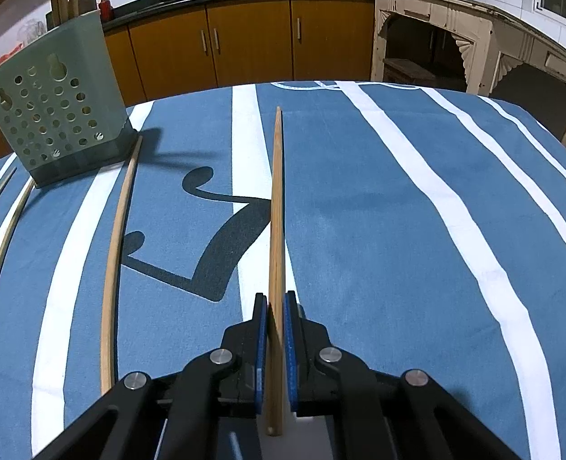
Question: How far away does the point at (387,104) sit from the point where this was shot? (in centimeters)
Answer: 27.9 cm

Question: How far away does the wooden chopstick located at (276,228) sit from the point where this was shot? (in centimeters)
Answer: 15.8 cm

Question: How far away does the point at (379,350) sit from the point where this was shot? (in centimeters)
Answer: 11.2 cm

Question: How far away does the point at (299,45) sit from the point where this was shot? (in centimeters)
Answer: 110.6 cm

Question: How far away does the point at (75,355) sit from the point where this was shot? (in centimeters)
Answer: 10.7 cm

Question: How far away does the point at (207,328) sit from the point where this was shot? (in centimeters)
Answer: 12.2 cm

